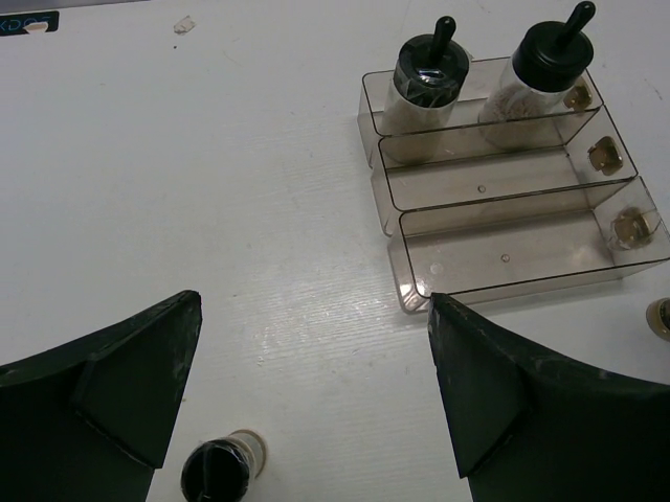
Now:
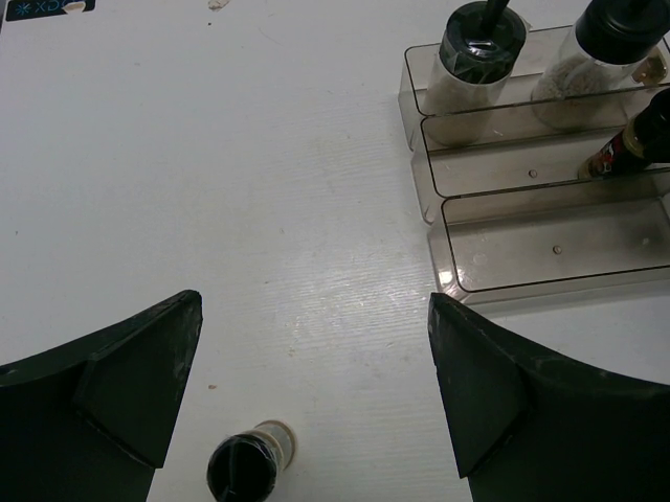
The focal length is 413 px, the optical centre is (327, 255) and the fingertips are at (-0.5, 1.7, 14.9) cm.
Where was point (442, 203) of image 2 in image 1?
[399, 216]
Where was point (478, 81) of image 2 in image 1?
[429, 105]
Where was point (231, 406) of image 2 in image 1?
[202, 418]
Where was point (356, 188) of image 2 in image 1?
[319, 204]
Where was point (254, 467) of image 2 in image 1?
[227, 473]
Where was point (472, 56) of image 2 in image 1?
[422, 83]
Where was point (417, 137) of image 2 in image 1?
[375, 156]
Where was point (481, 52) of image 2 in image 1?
[430, 79]
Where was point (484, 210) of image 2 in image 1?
[438, 223]
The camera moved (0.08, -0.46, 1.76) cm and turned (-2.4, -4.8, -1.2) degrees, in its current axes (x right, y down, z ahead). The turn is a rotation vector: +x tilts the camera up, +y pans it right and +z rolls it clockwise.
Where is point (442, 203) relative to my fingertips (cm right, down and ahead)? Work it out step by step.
In image 1: (399, 216)
Lens distortion: small
Corrected for the turn = (399, 216) rotated by (2.4, 4.8, 1.2) degrees = (437, 199)
Disparity in x = 437 - 442 = -5 px, too small to triangulate
Depth ≈ 33.6 cm
Right of the camera = (x - centre x) · depth / focal length = (442 - 327) · 33.6 / 413 = 9.4 cm
Down from the camera = (y - centre y) · depth / focal length = (203 - 255) · 33.6 / 413 = -4.2 cm
Offset = (right, down, depth) - fingertips = (9.4, -4.2, 33.6) - (-0.5, 1.7, 14.9) = (9.9, -5.9, 18.7) cm
If I closed now, would that point be between the fingertips? no
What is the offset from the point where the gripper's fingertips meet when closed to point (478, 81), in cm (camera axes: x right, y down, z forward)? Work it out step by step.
In image 1: (429, 105)
Lens distortion: small
Corrected for the turn = (429, 105) rotated by (2.4, 4.8, 1.2) degrees = (472, 84)
Disparity in x = 472 - 478 = -6 px, too small to triangulate
Depth ≈ 32.5 cm
Right of the camera ≈ 12.1 cm
Down from the camera ≈ -13.9 cm
Offset = (right, down, depth) - fingertips = (12.1, -13.9, 32.5) - (-0.5, 1.7, 14.9) = (12.6, -15.6, 17.6) cm
If I closed now, would that point be between the fingertips? no
